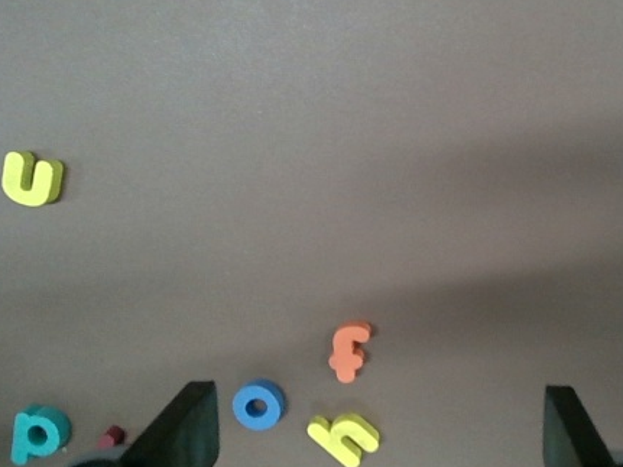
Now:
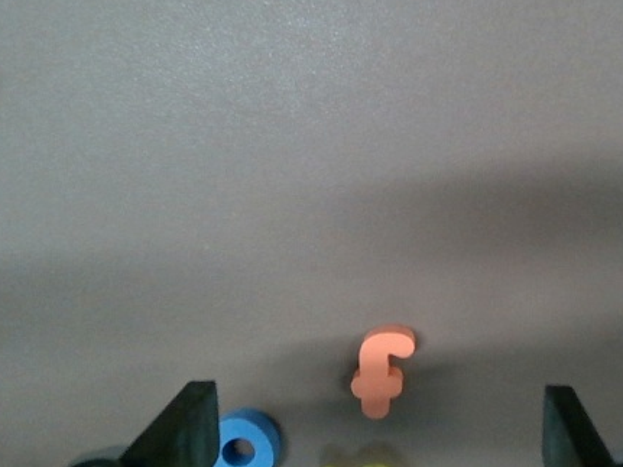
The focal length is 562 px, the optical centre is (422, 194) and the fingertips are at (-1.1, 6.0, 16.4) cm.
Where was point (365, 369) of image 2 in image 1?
[337, 350]
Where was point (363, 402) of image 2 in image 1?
[337, 372]
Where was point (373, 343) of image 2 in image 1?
[342, 333]
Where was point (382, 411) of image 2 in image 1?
[350, 378]
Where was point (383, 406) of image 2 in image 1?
[351, 375]
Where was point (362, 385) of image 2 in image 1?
[336, 361]
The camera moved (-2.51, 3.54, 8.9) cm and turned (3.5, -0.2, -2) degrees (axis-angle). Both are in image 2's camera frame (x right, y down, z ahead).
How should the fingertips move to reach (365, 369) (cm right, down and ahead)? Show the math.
Match in image 1: (337, 350)
Lens distortion: small
With the camera's turn undone = (337, 350) rotated by (-3.5, 0.2, 2) degrees = (331, 384)
Shift in x = 331 - 365 = -34 px
Pixels from centre = 331 - 422 = -91 px
Depth = (focal length · move right - pixels from centre · move ahead) / shift = (562 · (-2.51) - (-91) · 8.9) / (-34) = (-1410.62 - (-809.9)) / (-34) = -600.72 / (-34) = 17.7 cm
Right of the camera = (x - centre x) · depth / focal length = (365 - 422) · 17.7 / 562 = -1.8 cm
Down from the camera = (y - centre y) · depth / focal length = (369 - 194) · 17.7 / 562 = 5.5 cm
Offset = (right, down, depth) - fingertips = (-1.8, 5.5, 17.7) - (-1.1, 6.0, 16.4) = (-0.7, -0.5, 1.3) cm
Is that point where the fingertips would close? maybe
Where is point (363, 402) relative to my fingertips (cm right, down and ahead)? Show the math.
Match in image 1: (337, 372)
Lens distortion: small
With the camera's turn undone = (337, 372) rotated by (-3.5, 0.2, 2) degrees = (330, 407)
Shift in x = 330 - 363 = -33 px
Pixels from centre = 330 - 422 = -92 px
Depth = (focal length · move right - pixels from centre · move ahead) / shift = (562 · (-2.51) - (-92) · 8.9) / (-33) = (-1410.62 - (-818.8)) / (-33) = -591.82 / (-33) = 17.9 cm
Right of the camera = (x - centre x) · depth / focal length = (363 - 422) · 17.9 / 562 = -1.9 cm
Down from the camera = (y - centre y) · depth / focal length = (402 - 194) · 17.9 / 562 = 6.6 cm
Offset = (right, down, depth) - fingertips = (-1.9, 6.6, 17.9) - (-1.1, 6.0, 16.4) = (-0.8, 0.6, 1.5) cm
Is that point where the fingertips would close? maybe
